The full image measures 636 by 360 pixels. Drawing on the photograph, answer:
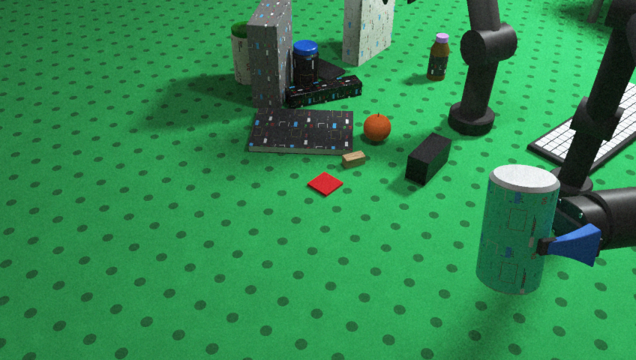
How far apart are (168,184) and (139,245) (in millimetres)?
161

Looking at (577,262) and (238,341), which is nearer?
(238,341)

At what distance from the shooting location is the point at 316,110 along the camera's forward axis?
1.16 meters

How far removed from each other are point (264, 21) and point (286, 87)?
0.653 feet

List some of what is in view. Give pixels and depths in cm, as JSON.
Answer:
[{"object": "book", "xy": [302, 131], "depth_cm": 109.7}, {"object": "jar", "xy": [305, 62], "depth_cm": 120.1}, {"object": "bottle", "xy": [438, 58], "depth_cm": 126.3}, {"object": "box", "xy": [270, 52], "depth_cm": 110.1}]

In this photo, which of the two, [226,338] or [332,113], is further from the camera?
[332,113]

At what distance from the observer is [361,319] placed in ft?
2.47

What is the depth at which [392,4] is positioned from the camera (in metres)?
1.38

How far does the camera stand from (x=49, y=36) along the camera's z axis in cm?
149.3

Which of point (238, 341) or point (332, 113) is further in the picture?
point (332, 113)

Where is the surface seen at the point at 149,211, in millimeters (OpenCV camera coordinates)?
(-306, 58, 926)

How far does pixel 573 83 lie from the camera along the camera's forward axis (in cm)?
129.9

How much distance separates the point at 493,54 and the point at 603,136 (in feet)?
0.87

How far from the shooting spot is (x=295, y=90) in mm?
1191

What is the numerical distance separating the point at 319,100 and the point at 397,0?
722 mm

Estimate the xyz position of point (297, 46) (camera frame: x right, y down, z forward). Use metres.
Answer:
(-0.049, -0.313, 1.197)

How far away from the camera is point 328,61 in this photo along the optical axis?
54.39 inches

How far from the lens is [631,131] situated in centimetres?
110.5
